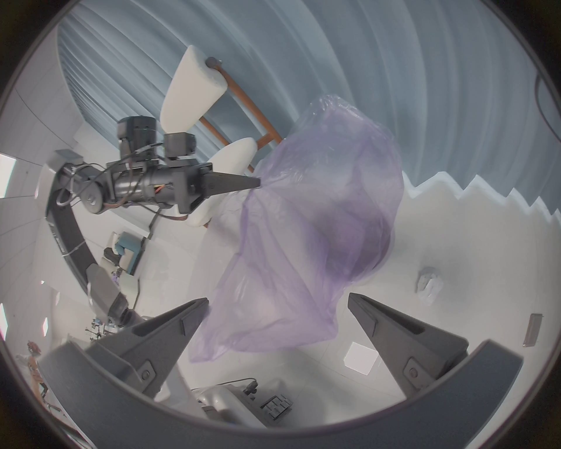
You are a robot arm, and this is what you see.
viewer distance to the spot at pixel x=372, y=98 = 32.5 cm
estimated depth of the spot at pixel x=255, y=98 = 47.3 cm
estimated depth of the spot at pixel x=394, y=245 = 45.8 cm
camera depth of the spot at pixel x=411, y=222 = 45.2 cm
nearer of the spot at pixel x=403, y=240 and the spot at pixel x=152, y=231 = the spot at pixel x=403, y=240
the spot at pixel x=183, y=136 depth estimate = 14.5 cm
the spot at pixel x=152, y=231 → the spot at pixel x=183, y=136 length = 342.2 cm
